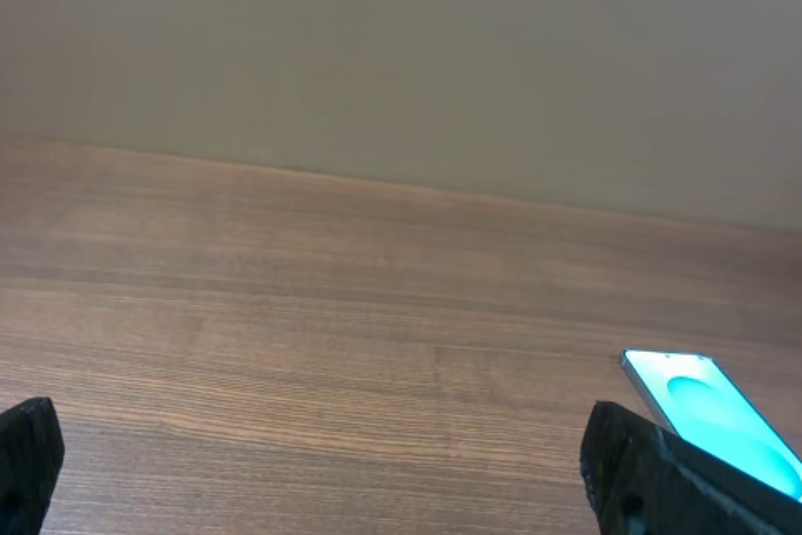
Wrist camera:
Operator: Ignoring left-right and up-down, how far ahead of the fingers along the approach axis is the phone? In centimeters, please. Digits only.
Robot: 20.5
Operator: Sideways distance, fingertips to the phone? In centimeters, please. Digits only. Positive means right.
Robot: 24.1
